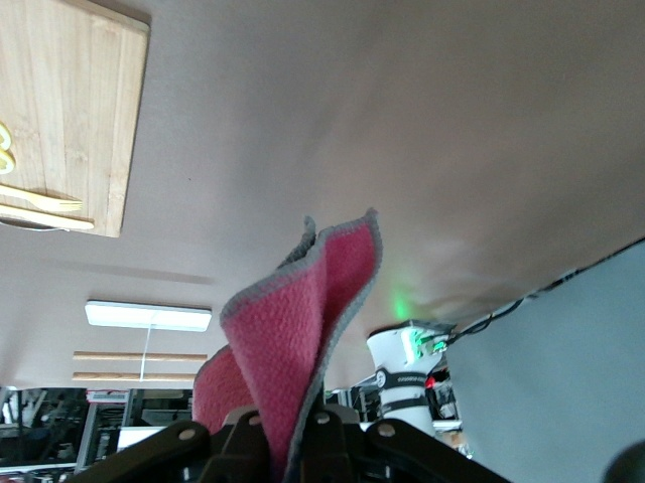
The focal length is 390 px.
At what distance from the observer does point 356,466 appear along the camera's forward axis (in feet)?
0.338

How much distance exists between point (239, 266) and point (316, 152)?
0.287 meters

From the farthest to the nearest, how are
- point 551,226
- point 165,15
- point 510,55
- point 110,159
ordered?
point 551,226, point 110,159, point 510,55, point 165,15

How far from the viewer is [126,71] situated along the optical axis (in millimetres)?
347

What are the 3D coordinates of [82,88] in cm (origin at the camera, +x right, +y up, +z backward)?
(-22.4, 14.3, -35.6)

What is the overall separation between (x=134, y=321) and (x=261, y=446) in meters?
0.812

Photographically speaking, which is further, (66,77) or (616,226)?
(616,226)

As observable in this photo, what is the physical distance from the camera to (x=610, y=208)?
0.622 meters

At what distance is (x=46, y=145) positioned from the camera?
0.407m

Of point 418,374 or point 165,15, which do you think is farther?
point 418,374

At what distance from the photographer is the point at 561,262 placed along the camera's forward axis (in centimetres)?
77.1

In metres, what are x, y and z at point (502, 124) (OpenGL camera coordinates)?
(0.207, 0.139, -0.452)

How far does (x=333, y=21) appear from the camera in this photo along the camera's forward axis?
1.115ft

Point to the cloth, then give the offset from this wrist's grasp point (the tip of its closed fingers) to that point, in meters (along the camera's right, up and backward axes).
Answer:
(303, 312), offset (0.003, 0.035, 0.027)

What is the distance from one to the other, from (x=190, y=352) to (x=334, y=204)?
676mm

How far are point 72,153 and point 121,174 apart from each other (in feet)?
0.174

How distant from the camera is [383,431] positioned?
10.8 cm

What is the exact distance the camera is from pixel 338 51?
364mm
